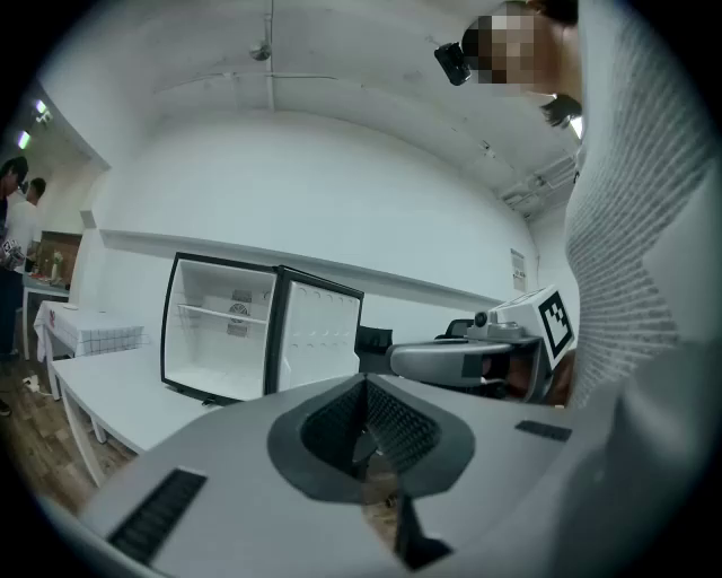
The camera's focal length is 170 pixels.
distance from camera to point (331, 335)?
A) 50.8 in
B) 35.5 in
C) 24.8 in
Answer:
C) 24.8 in
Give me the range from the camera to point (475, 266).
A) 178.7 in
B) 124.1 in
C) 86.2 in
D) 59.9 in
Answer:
D) 59.9 in
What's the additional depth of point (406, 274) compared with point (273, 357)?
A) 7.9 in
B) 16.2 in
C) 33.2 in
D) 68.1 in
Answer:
C) 33.2 in
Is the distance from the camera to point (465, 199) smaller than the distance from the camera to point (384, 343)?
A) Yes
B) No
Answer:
B) No
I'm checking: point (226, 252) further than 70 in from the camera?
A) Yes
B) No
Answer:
B) No
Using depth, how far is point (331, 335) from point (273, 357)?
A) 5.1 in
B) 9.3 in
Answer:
B) 9.3 in
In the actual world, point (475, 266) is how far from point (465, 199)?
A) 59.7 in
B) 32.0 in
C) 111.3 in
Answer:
B) 32.0 in
